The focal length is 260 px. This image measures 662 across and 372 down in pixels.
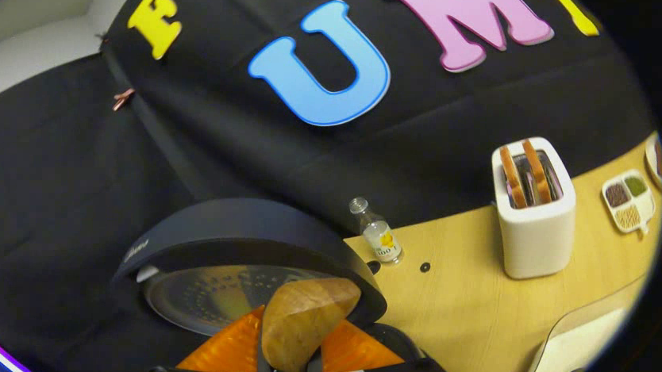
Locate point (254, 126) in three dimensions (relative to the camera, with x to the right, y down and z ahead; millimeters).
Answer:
(-210, -192, 673)

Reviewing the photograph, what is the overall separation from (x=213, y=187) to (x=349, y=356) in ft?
2.749

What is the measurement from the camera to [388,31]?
43.7cm

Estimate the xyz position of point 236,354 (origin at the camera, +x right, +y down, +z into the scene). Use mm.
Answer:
(-33, 76, 74)

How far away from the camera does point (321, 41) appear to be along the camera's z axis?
1.660ft

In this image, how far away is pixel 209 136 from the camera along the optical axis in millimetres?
700

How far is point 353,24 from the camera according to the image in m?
0.452

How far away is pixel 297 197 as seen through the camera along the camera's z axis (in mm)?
764

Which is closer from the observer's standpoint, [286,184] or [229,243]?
[229,243]

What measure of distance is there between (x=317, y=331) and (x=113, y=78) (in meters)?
1.156

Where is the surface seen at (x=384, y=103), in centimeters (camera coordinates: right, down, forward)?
(13.3, -21.8, 56.3)

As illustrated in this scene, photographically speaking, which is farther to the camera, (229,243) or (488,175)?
(488,175)

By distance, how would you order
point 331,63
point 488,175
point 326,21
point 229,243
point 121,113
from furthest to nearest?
point 121,113 > point 488,175 > point 331,63 > point 326,21 > point 229,243

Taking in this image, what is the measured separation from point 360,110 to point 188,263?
1.824 ft

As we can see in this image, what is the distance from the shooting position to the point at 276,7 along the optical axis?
471 mm

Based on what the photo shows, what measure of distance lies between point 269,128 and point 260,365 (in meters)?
0.670

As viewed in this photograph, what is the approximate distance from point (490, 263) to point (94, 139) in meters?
1.349

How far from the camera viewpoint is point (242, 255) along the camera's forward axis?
116 mm

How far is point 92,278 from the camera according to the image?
1.745 feet

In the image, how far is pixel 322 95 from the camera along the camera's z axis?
585 millimetres

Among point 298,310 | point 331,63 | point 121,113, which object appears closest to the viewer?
point 298,310

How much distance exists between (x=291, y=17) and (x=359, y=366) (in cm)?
68.4
